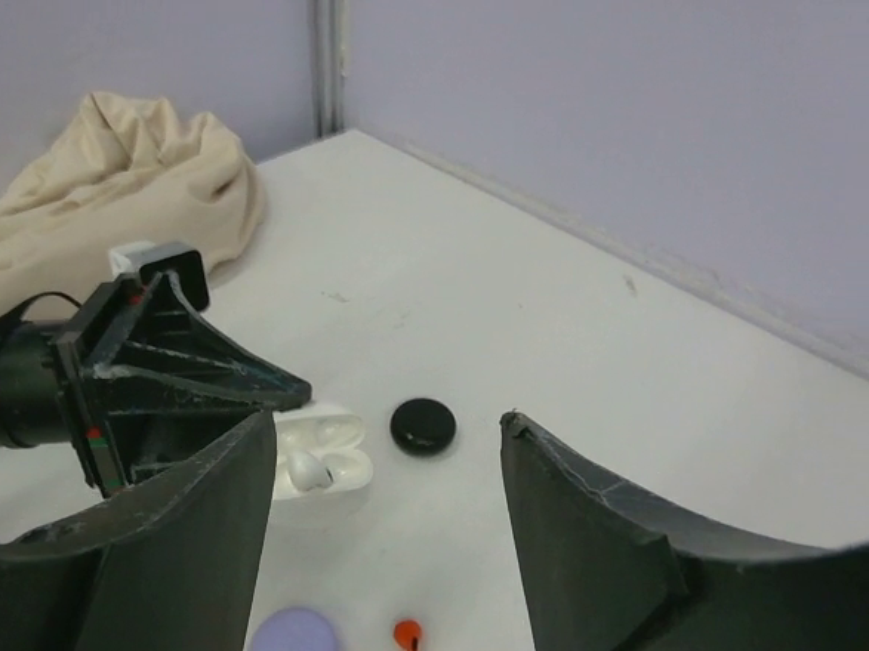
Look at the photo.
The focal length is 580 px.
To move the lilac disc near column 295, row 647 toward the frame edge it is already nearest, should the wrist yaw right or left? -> right
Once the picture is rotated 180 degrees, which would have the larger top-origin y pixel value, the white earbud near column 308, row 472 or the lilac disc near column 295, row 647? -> the white earbud
